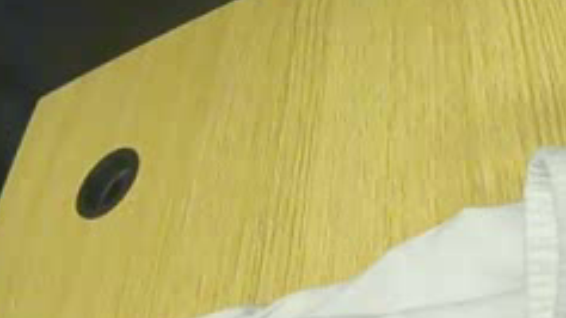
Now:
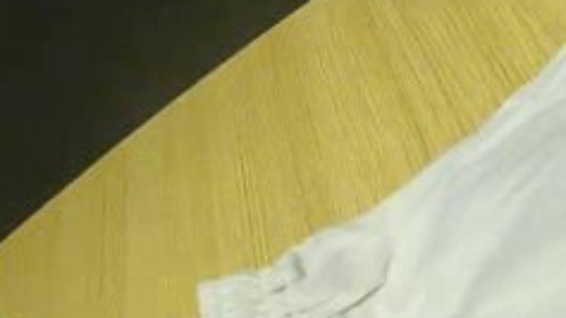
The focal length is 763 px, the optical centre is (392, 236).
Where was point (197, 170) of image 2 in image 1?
[458, 7]
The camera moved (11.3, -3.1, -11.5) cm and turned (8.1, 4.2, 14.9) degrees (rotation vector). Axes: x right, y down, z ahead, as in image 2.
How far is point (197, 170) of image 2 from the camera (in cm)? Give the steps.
In image 1: (458, 7)
Lens distortion: too large to triangulate
Depth by eye: about 51.9 cm
